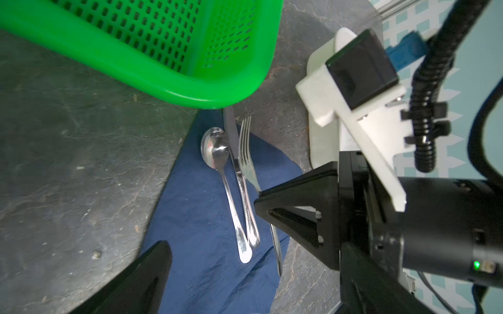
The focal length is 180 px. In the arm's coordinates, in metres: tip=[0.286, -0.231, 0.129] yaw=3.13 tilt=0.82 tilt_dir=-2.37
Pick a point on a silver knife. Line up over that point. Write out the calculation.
Silver knife: at (229, 120)
Spot straight below the gripper: (186, 211)
Offset right in the picture ≈ 0.050 m
Offset up in the picture ≈ 0.098 m
Picture right, in the arm's axes = (cos(yaw), sin(yaw)) = (cos(3.13), sin(3.13)) = (-1.000, 0.012)
Picture up, in the arm's axes = (-sin(yaw), cos(yaw)) = (-0.012, -1.000)
Move = offset right × picture right + offset up × picture up = 0.050 × (-1.000, 0.012) + 0.098 × (-0.012, -1.000) = (-0.051, -0.097) m
Target = tip + move = (0.286, -0.231) + (-0.051, -0.097) = (0.235, -0.328) m
Length of the move = √((-0.051)² + (-0.097)²) = 0.110 m
Already lined up (within 0.02 m)? 0.110 ≥ 0.02, so no
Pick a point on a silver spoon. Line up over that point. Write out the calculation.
Silver spoon: at (213, 142)
Spot straight below the gripper: (186, 211)
Offset right in the picture ≈ 0.029 m
Offset up in the picture ≈ 0.070 m
Picture right, in the arm's axes = (cos(yaw), sin(yaw)) = (cos(3.13), sin(3.13)) = (-1.000, 0.012)
Picture up, in the arm's axes = (-sin(yaw), cos(yaw)) = (-0.012, -1.000)
Move = offset right × picture right + offset up × picture up = 0.029 × (-1.000, 0.012) + 0.070 × (-0.012, -1.000) = (-0.030, -0.070) m
Target = tip + move = (0.286, -0.231) + (-0.030, -0.070) = (0.256, -0.301) m
Length of the move = √((-0.030)² + (-0.070)²) = 0.076 m
Already lined up (within 0.02 m)? 0.076 ≥ 0.02, so no
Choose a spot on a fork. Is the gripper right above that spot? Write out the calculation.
Fork: at (245, 161)
Spot straight below the gripper: (186, 211)
Offset right in the picture ≈ 0.067 m
Offset up in the picture ≈ 0.049 m
Picture right, in the arm's axes = (cos(yaw), sin(yaw)) = (cos(3.13), sin(3.13)) = (-1.000, 0.012)
Picture up, in the arm's axes = (-sin(yaw), cos(yaw)) = (-0.012, -1.000)
Move = offset right × picture right + offset up × picture up = 0.067 × (-1.000, 0.012) + 0.049 × (-0.012, -1.000) = (-0.068, -0.048) m
Target = tip + move = (0.286, -0.231) + (-0.068, -0.048) = (0.218, -0.279) m
Length of the move = √((-0.068)² + (-0.048)²) = 0.083 m
Lined up (within 0.02 m)? 0.083 ≥ 0.02, so no
